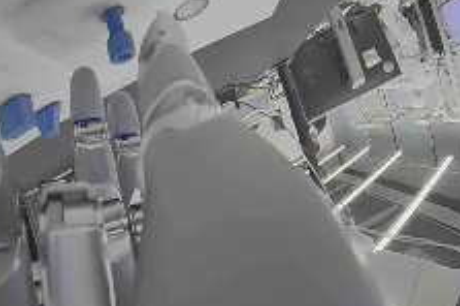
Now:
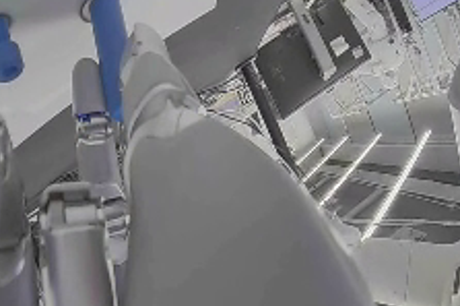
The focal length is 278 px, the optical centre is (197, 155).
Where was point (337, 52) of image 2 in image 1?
[368, 64]
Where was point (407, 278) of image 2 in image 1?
[413, 292]
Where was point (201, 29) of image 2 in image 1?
[254, 32]
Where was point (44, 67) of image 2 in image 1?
hidden
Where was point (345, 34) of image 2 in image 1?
[378, 46]
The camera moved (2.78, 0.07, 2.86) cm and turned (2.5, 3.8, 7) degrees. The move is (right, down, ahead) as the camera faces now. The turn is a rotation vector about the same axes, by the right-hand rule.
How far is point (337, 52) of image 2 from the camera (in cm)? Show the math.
Same point in image 1: (368, 64)
Lens distortion: too large to triangulate
Depth by eye ≈ 122.2 cm
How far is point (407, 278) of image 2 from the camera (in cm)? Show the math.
Same point in image 1: (413, 292)
Lens distortion: too large to triangulate
Depth by eye ≈ 34.6 cm
